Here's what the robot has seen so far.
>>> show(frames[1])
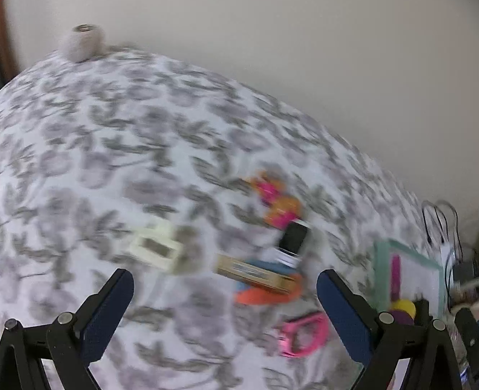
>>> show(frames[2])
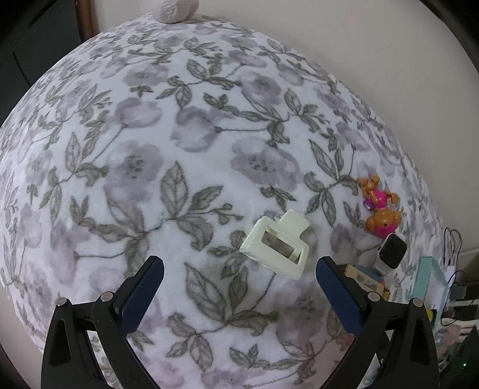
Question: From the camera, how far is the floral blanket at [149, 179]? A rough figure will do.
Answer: 153 mm

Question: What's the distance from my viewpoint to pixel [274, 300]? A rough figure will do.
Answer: 148 mm

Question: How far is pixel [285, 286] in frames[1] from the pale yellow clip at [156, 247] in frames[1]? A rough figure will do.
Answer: 132 mm

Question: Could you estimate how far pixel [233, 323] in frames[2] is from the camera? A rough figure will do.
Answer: 136 mm

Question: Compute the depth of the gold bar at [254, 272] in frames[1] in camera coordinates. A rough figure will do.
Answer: 199 mm

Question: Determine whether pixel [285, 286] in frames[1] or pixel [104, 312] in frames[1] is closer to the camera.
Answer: pixel [104, 312] in frames[1]

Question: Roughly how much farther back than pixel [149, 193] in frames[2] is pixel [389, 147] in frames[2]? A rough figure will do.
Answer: 99 mm

